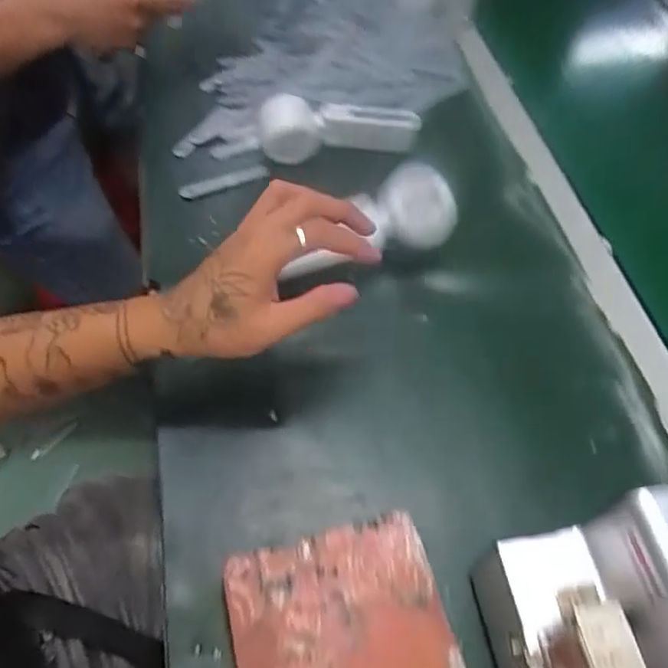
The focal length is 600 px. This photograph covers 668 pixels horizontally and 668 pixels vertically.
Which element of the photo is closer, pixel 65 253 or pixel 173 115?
pixel 173 115

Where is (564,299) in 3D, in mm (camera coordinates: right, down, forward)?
(197, -29, 510)

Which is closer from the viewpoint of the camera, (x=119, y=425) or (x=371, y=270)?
(x=371, y=270)

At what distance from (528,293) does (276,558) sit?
299 mm

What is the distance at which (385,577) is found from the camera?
0.380 meters

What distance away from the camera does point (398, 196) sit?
1.611 ft

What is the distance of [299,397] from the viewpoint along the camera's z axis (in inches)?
19.38

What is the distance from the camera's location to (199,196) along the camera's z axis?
0.614 meters

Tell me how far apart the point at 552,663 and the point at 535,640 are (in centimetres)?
1.4

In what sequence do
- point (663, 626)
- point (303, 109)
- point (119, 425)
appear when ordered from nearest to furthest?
point (663, 626) < point (303, 109) < point (119, 425)

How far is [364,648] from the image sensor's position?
1.183 feet

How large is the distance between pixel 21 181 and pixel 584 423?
0.792 m

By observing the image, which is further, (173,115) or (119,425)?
(119,425)

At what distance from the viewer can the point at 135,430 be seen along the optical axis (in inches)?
49.49

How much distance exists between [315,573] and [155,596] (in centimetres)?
25.7

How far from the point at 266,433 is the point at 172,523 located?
97 millimetres

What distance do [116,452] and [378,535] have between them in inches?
40.57

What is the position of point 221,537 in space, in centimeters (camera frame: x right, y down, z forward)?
(-7.8, 14.1, 41.6)

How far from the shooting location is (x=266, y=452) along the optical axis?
466mm

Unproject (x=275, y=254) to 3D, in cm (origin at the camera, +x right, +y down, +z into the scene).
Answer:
(-3.7, -5.0, 38.1)

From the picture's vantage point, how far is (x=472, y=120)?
659 millimetres

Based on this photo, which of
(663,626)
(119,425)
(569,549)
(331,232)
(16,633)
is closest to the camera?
(663,626)

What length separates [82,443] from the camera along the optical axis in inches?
50.70
